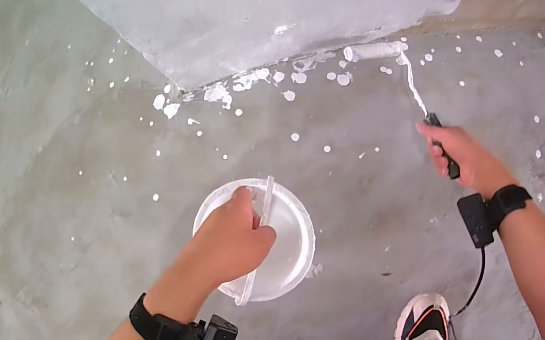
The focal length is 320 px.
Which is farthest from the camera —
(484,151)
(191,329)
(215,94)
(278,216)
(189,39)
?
(215,94)

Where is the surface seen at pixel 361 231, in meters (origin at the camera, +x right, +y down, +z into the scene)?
(0.162, 0.112, 0.557)

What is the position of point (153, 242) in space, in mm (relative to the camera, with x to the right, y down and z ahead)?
(-243, 135, 595)

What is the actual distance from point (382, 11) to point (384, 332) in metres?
0.606

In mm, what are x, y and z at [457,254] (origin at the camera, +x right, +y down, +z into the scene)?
(357, 158, 524)

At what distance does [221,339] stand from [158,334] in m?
0.062

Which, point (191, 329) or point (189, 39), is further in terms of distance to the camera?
point (189, 39)

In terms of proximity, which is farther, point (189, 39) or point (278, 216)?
point (278, 216)

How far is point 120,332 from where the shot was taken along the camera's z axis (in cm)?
23.6

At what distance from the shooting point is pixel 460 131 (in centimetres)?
40.9

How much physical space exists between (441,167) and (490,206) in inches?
4.05

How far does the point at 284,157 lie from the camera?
0.589m

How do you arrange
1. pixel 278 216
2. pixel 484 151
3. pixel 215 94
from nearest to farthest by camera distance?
pixel 484 151, pixel 278 216, pixel 215 94

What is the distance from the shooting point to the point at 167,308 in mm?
237

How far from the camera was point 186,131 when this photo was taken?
0.620 metres

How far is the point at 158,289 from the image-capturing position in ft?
0.806

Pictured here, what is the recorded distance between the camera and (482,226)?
331 mm

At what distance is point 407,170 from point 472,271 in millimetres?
251

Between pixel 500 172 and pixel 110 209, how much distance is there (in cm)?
72.1

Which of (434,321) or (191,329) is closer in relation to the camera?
(191,329)

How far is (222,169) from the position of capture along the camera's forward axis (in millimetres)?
599

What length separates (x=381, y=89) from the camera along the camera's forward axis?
0.581 metres

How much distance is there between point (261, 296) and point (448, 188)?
1.316ft
